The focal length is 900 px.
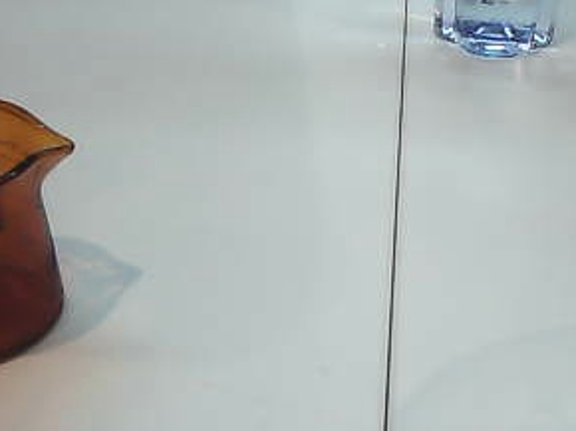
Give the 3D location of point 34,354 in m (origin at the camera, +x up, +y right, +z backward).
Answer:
(-0.043, -0.077, -0.285)

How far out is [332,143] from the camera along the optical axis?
0.380 metres

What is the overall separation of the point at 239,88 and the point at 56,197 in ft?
0.352

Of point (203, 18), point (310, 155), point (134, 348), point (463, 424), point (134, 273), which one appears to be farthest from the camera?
point (203, 18)

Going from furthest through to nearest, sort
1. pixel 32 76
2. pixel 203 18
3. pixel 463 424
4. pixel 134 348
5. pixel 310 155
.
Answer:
pixel 203 18, pixel 32 76, pixel 310 155, pixel 134 348, pixel 463 424

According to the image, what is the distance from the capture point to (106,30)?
0.470 metres

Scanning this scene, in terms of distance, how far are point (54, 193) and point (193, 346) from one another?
0.104 metres

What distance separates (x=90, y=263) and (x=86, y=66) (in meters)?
0.148

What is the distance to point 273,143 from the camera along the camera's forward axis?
1.250 feet

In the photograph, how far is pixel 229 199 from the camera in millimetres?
349

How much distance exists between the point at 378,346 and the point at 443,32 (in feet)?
0.754

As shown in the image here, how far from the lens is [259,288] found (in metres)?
0.306

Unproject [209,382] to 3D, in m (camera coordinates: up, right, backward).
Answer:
(-0.050, -0.023, -0.272)

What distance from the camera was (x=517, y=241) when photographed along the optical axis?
1.062 ft

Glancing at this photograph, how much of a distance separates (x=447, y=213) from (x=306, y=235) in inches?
2.16

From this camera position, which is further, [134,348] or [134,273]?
[134,273]

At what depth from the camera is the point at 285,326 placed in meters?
0.291

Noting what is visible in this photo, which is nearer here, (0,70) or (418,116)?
(418,116)

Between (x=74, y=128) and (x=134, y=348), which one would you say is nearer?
(x=134, y=348)

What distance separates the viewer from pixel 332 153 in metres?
0.374

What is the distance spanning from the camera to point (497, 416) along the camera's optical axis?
0.841ft

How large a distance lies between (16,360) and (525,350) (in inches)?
6.15

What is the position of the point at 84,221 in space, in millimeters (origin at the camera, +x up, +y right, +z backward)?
(-2, -74, -341)
